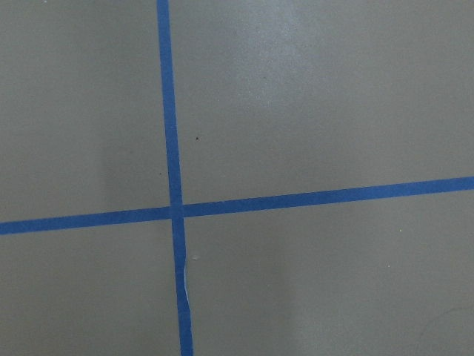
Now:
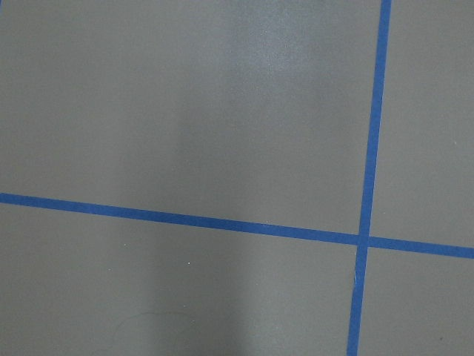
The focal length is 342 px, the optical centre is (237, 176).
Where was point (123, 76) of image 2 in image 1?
[336, 28]
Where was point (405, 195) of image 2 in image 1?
out of view
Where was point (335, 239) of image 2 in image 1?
out of view
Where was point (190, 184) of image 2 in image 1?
[455, 139]
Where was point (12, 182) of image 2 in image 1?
[230, 186]
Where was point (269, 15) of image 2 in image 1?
out of view
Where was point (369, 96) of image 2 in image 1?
out of view
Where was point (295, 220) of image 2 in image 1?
out of view
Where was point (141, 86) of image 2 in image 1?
[362, 35]
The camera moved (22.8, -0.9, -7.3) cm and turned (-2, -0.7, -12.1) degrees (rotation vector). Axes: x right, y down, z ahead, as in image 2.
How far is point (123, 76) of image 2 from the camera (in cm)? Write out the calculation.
Match in image 1: (336, 28)
Lens distortion: small
Corrected for the turn = (336, 28) rotated by (2, 0.7, 12.1) degrees = (373, 38)
Shift in x = 373 - 123 = 250 px
Pixels from centre = 373 - 237 = 136 px
Depth = (focal length * move right - pixels from centre * move ahead) / shift = (342 * 22.8 - 136 * (-7.3)) / 250 = (7797.6 - (-992.8)) / 250 = 8790.4 / 250 = 35.2 cm
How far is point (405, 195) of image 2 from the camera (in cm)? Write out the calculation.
Match in image 1: out of view, so can't triangulate
Depth: about 33.5 cm
